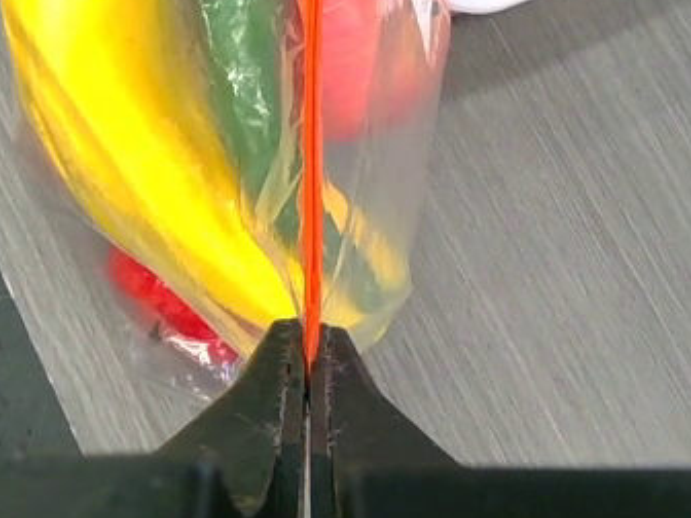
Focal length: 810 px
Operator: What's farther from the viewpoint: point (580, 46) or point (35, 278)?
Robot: Point (580, 46)
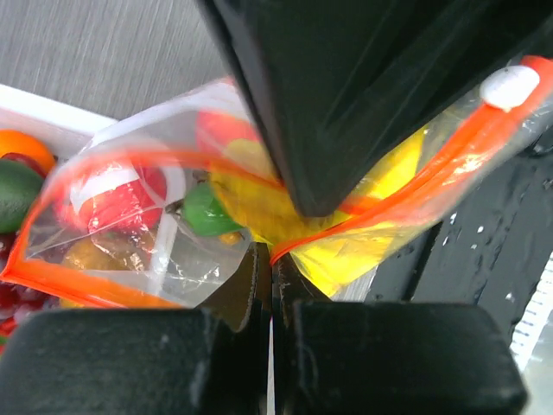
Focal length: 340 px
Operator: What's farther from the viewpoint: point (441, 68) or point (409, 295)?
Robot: Point (409, 295)
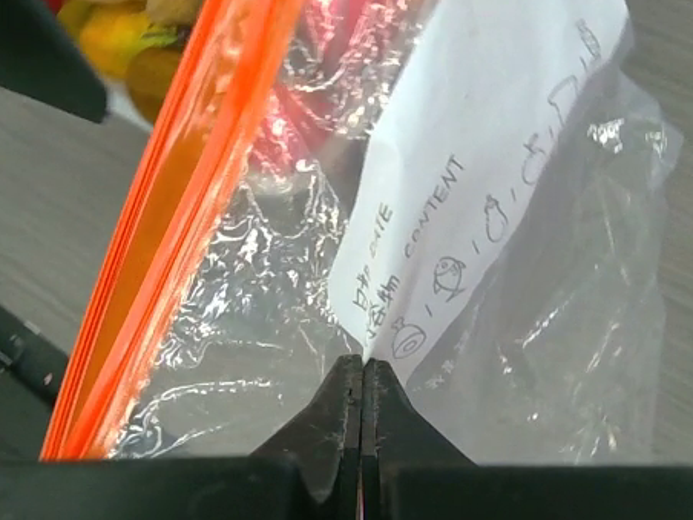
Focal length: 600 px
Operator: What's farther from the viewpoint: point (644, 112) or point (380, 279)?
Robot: Point (644, 112)
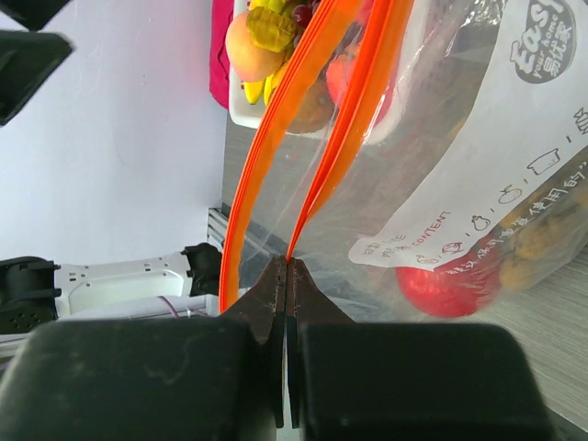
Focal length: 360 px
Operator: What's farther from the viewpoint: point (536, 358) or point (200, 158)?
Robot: Point (200, 158)
